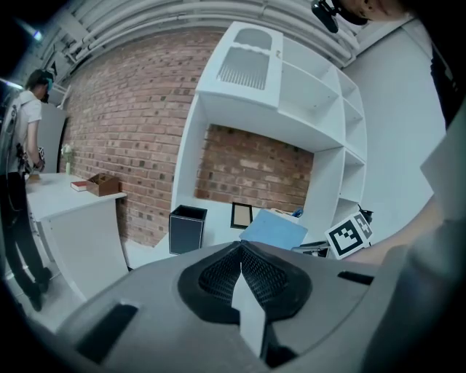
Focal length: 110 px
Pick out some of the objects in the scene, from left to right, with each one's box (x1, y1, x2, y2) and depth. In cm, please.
white desk: [126, 197, 316, 269], 43.3 cm
black trash bin: [169, 205, 207, 254], 24.1 cm

